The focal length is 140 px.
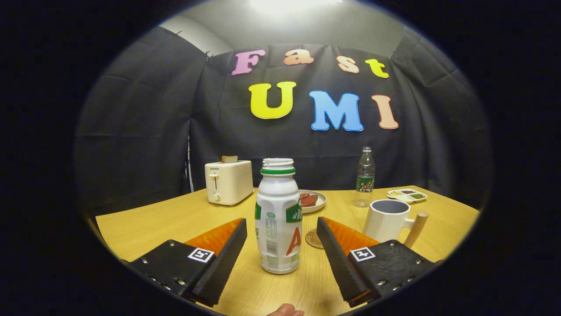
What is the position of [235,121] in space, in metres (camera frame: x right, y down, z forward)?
(-0.312, -0.305, 0.835)

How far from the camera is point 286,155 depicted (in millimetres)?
836

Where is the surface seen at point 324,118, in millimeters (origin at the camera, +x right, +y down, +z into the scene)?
(243, -313, 806)

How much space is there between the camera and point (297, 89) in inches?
32.29

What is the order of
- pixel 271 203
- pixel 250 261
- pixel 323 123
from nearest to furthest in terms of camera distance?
1. pixel 271 203
2. pixel 250 261
3. pixel 323 123

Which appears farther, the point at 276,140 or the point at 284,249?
the point at 276,140

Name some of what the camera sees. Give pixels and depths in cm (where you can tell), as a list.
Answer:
- white juice bottle (278,219): 13.9 cm
- cream toaster (228,182): 44.3 cm
- round coaster (313,239): 23.5 cm
- white cup (387,219): 14.8 cm
- clear water bottle (365,178)
- wooden counter (144,228)

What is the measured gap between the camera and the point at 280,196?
0.142 m

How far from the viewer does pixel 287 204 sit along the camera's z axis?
0.464 feet

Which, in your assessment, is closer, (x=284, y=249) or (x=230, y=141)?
(x=284, y=249)

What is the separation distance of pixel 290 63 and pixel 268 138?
688 millimetres

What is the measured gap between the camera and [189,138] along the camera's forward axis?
2.777ft

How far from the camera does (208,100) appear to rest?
799 millimetres

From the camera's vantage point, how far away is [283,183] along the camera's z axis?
147 mm

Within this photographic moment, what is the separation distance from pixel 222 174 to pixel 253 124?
526 mm

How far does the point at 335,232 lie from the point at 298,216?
0.051 metres

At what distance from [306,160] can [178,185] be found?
87.6 cm

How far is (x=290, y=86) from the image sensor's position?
82.3 centimetres
